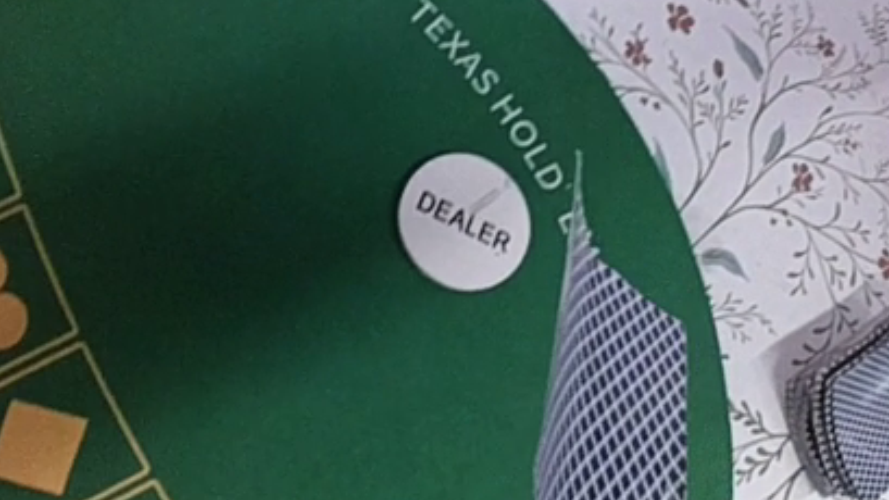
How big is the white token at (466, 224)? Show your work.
Physical size ≈ 4.8 cm
Edge pixels: (415, 173), (515, 273)
Apparent size = √((515 - 415)² + (273 - 173)²) = 141 px
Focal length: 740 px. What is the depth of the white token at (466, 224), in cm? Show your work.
Depth = focal length × physical size / apparent size = 740 × 4.8 / 141 = 25.2 cm
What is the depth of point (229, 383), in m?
0.20
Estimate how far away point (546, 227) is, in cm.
26.7
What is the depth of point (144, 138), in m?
0.21
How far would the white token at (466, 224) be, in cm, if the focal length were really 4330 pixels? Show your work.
Depth = focal length × physical size / apparent size = 4330 × 4.8 / 141 = 147.4 cm
